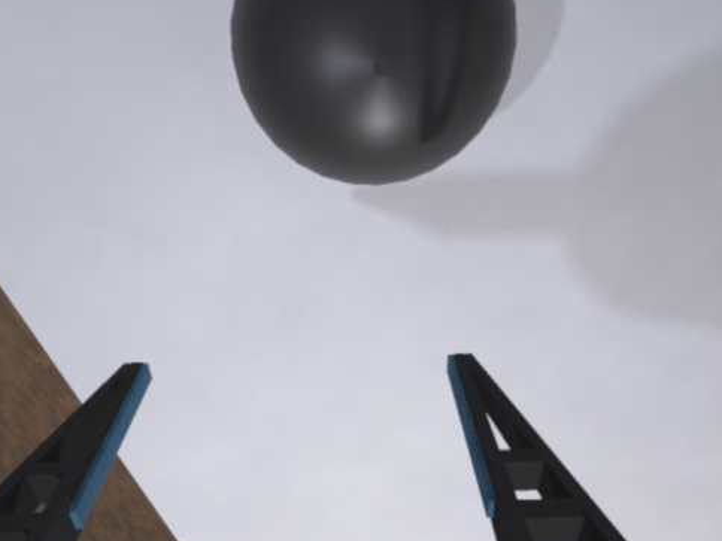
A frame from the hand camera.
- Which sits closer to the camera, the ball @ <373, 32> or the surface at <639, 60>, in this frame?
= ball @ <373, 32>
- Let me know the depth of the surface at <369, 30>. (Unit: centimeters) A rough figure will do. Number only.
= 9
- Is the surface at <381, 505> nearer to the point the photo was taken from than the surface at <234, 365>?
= no
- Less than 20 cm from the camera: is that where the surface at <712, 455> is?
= no
